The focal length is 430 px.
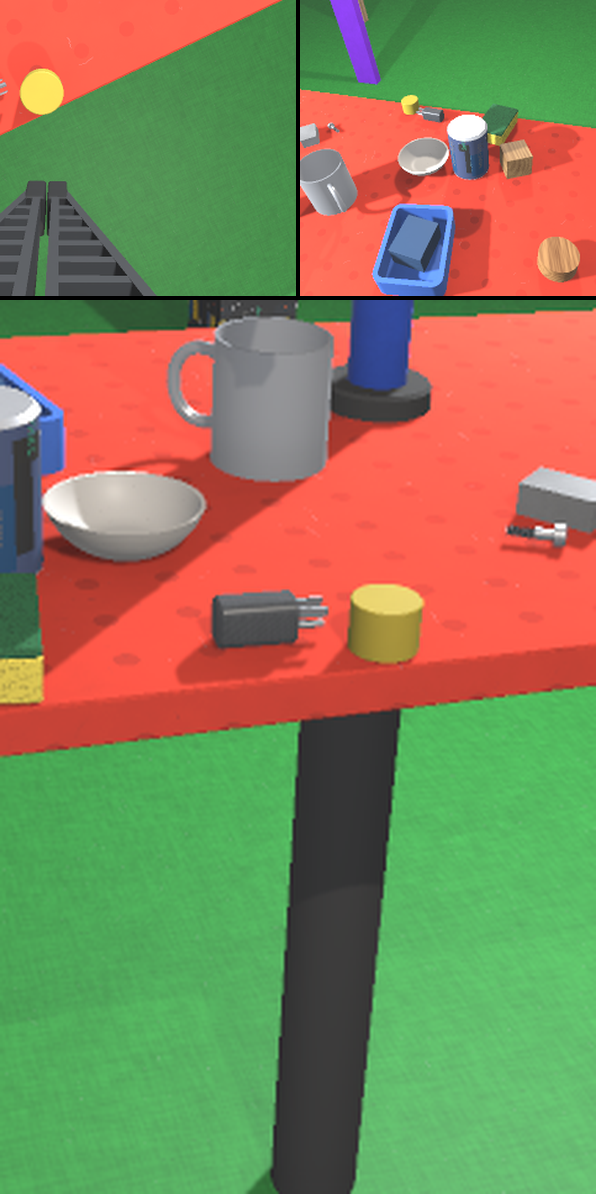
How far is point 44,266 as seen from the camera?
1.422 meters

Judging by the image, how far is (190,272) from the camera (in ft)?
5.068

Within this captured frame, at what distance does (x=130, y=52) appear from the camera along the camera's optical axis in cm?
44.7

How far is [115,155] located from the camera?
4.502 ft

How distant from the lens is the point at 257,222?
154.6cm

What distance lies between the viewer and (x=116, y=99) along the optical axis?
1325 millimetres

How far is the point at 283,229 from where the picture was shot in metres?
1.574

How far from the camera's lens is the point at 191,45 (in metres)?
1.332

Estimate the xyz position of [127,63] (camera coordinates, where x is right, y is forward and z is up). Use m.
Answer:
(-0.021, 0.449, 0.088)

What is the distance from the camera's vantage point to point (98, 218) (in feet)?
4.654
